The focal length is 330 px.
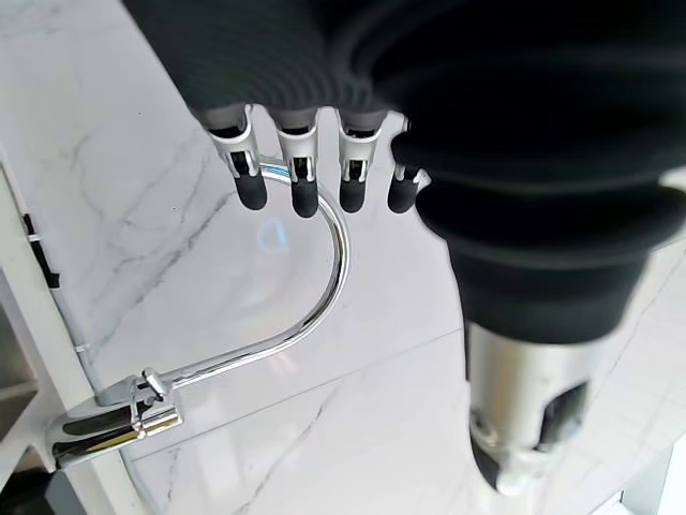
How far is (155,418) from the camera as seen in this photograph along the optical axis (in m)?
0.305

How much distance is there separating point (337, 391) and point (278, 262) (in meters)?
0.238

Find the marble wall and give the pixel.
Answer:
(139, 215)

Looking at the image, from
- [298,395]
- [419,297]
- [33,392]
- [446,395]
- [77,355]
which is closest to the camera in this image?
[33,392]

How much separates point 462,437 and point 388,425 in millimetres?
203

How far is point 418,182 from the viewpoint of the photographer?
15.2cm

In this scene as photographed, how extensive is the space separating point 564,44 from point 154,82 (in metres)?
0.454

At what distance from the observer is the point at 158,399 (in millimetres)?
304

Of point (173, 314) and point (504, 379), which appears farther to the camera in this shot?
point (173, 314)

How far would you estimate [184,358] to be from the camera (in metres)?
0.442

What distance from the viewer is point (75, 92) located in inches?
13.68

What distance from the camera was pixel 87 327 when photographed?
0.389m

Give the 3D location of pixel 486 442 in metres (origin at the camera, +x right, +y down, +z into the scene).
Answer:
(0.034, 0.041, 0.083)

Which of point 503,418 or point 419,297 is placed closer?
point 503,418

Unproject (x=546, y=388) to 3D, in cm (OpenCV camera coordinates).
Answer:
(4.1, 2.3, 7.0)

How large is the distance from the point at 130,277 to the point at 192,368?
0.135 meters

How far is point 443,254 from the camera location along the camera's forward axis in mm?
594

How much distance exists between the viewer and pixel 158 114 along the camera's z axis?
382 millimetres
